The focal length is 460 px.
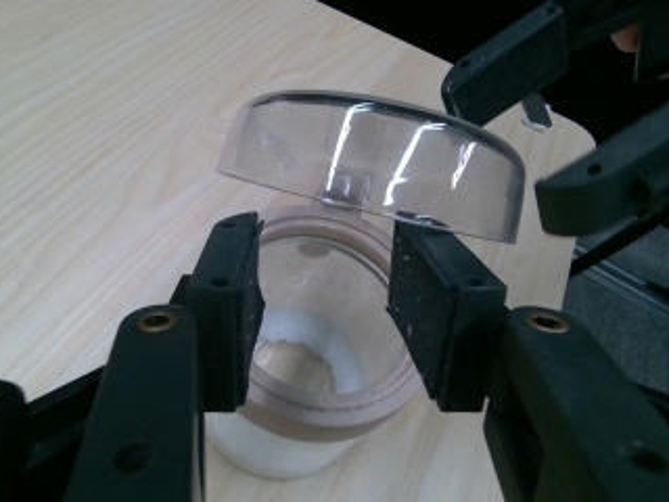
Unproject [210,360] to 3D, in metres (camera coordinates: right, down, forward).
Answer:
(-0.022, 0.019, 0.078)

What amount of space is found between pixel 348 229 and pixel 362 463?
0.372 feet

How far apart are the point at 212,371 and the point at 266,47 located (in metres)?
0.366

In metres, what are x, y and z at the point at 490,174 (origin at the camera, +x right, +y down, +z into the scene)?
(0.033, -0.016, 0.100)

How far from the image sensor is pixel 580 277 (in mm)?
1254

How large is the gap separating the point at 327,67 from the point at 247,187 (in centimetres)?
16.0

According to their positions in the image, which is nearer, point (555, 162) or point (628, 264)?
point (555, 162)

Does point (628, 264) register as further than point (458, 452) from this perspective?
Yes

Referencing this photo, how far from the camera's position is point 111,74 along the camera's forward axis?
0.320 meters

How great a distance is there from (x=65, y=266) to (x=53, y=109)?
128 millimetres

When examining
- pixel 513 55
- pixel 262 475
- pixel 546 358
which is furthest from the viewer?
pixel 262 475

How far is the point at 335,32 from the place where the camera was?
1.399ft

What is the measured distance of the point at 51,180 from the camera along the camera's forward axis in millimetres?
254

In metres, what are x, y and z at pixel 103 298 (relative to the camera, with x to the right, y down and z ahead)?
(-0.118, 0.024, 0.222)

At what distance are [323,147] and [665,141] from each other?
73 millimetres

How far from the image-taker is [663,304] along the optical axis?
1269mm

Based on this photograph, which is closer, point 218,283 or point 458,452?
point 218,283

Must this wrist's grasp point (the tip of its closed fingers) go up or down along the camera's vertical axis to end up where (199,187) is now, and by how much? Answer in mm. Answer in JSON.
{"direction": "up", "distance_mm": 42}

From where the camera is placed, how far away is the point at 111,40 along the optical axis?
1.125 feet

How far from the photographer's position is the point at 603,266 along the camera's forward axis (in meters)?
1.293

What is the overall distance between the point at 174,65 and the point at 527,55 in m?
0.282

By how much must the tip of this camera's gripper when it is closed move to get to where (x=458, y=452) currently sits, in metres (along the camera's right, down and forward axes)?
(0.060, 0.095, 0.112)

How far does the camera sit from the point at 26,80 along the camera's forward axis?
29.6 centimetres

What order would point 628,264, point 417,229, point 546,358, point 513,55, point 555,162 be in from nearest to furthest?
1. point 546,358
2. point 417,229
3. point 513,55
4. point 555,162
5. point 628,264

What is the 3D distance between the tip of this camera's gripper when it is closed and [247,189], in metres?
0.188

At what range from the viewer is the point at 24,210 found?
0.784ft

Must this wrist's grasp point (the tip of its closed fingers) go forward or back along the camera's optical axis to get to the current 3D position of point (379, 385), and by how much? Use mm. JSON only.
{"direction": "forward", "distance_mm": 24}
